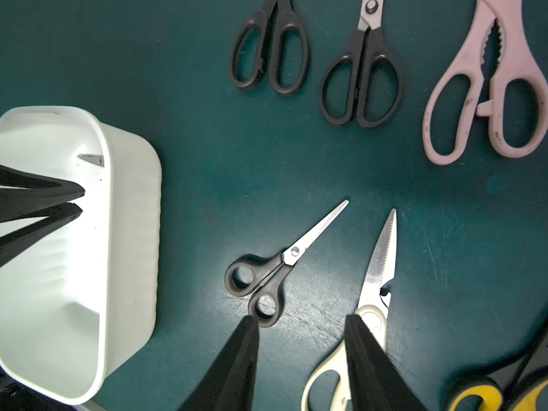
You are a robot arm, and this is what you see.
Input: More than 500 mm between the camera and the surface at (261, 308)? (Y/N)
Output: N
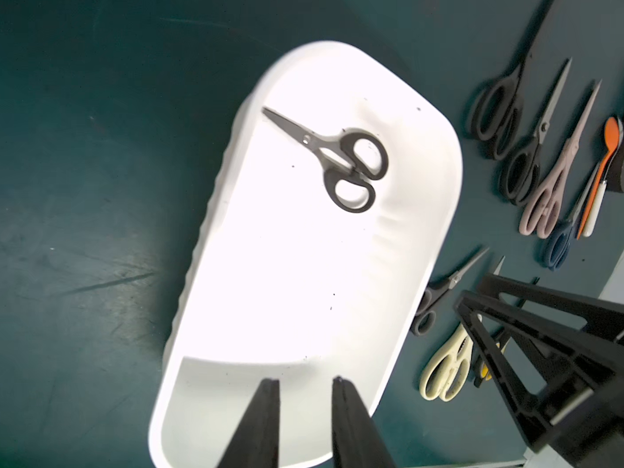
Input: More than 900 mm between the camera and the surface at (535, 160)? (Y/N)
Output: N
